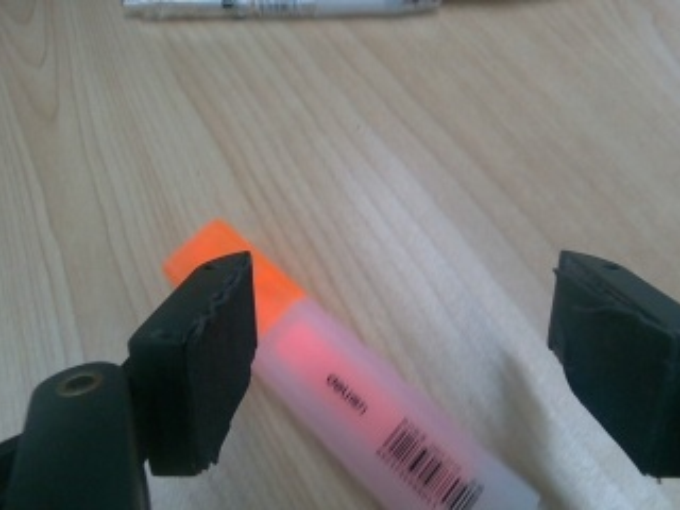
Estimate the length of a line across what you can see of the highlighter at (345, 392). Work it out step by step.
Actual size ≈ 2.4 cm
Opposite edges: (313, 430), (377, 356)
Apparent size = √((377 - 313)² + (430 - 356)²) = 98 px
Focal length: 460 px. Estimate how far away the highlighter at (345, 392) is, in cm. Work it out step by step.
Depth = focal length · actual size / apparent size = 460 · 2.4 / 98 = 11.3 cm
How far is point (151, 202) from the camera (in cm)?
16.6
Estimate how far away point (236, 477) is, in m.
0.121
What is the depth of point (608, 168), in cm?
15.4
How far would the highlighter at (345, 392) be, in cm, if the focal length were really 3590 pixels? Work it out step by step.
Depth = focal length · actual size / apparent size = 3590 · 2.4 / 98 = 87.9 cm
